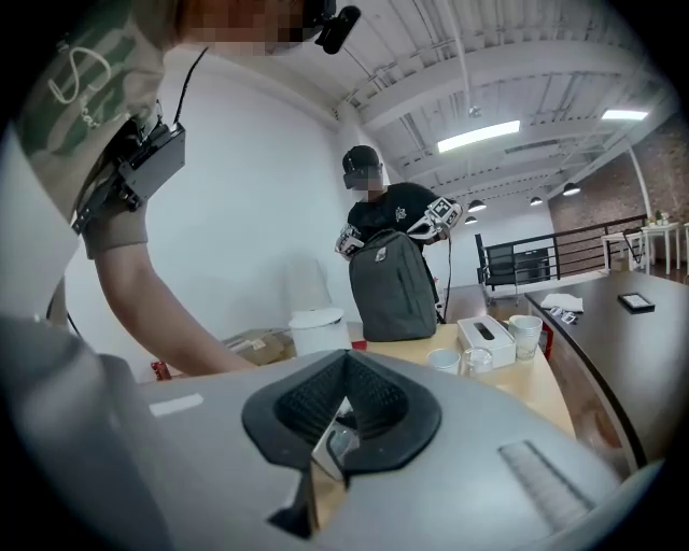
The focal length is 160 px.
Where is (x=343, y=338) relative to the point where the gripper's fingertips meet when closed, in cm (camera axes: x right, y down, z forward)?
(-0.2, 9.5, 23.9)

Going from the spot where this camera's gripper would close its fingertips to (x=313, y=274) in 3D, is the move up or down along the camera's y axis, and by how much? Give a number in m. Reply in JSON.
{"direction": "up", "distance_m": 0.042}

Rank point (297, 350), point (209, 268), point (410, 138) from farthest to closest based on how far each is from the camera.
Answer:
point (410, 138) > point (209, 268) > point (297, 350)

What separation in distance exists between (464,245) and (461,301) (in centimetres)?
274.2

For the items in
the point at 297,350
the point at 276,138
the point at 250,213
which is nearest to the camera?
the point at 297,350

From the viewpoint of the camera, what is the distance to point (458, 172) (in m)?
3.51

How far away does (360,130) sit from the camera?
144.7 cm

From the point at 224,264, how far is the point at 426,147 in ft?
11.92

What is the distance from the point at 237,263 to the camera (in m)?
0.67

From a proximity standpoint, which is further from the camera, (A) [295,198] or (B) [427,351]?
(A) [295,198]

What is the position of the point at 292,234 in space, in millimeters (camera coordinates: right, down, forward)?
(-336, -228, 937)

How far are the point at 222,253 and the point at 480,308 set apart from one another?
341.1 cm

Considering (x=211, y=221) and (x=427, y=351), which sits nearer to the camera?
(x=427, y=351)

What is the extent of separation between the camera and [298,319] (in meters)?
0.38

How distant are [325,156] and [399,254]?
1.30 meters

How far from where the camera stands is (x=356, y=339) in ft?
2.31

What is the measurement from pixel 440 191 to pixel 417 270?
205.34 inches

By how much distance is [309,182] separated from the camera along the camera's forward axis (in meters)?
1.11

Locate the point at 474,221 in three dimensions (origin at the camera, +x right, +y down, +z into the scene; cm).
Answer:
(414.9, -167.3, 445.5)

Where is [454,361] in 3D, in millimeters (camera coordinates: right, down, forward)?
(239, 200, 300)

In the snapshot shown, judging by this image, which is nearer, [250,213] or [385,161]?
[250,213]

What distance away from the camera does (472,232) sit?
4.57 meters

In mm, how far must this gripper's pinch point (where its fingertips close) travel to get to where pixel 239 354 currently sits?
498

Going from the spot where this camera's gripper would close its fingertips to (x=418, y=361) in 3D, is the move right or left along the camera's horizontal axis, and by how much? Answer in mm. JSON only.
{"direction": "right", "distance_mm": 221}

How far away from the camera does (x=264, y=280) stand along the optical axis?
761 mm

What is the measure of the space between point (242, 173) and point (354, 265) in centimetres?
79.0

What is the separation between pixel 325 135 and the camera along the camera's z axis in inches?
54.17
